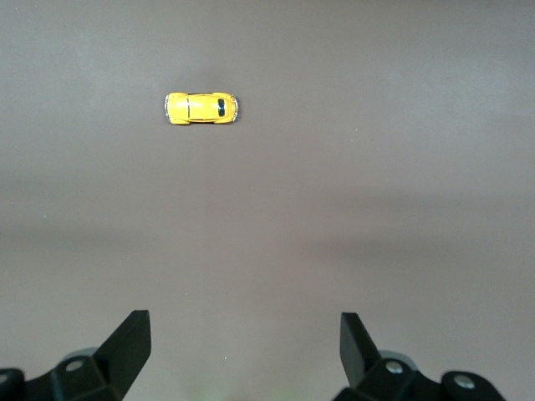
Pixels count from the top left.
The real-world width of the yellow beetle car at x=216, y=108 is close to 0.042 metres.
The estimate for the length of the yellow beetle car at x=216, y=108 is 0.111 metres.
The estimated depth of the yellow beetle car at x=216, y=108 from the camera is 0.485 metres.
